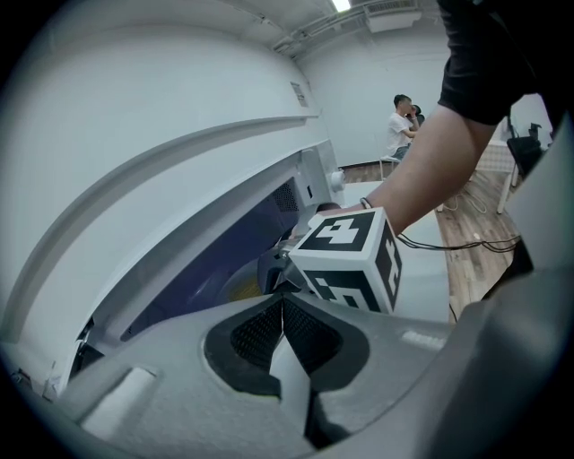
Of the spot at [267, 112] and the spot at [213, 175], the one farther from the camera is the spot at [267, 112].
The spot at [284, 116] appears at a camera distance of 1.71 metres.
The image puts the spot at [183, 195] at a depth of 0.95 metres.
Of the spot at [281, 219] and the spot at [390, 234], the one in front from the camera's view is the spot at [390, 234].
From where the picture was taken, the spot at [270, 298] is about 0.10 metres away.
